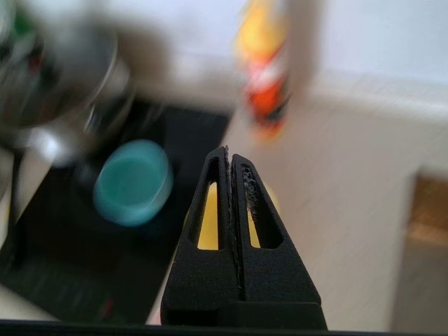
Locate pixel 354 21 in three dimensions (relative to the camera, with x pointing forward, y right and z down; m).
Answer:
(0.424, 0.173, -0.197)

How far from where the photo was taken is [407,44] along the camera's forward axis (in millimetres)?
432

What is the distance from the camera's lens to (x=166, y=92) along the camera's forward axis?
1.936 feet

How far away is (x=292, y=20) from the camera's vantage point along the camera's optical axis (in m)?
0.452

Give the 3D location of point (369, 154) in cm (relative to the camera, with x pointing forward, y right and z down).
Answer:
(47.8, 21.8, -2.0)

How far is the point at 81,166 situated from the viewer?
0.548 metres

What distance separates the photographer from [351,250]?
1.397ft

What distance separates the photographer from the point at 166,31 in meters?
0.545

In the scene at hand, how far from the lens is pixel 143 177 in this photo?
1.565ft

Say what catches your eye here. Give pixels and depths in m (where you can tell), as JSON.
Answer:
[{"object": "blue bowl", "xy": [134, 182], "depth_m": 0.476}, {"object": "yellow bowl", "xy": [208, 219]}]

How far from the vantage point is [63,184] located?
0.538 metres

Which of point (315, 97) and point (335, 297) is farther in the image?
point (315, 97)

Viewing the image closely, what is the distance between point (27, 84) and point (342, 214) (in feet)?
1.836

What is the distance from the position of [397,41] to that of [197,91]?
12.55 inches

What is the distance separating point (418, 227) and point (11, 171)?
691mm

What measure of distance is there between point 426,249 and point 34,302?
1.866 ft

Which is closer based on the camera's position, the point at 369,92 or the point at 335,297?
the point at 335,297
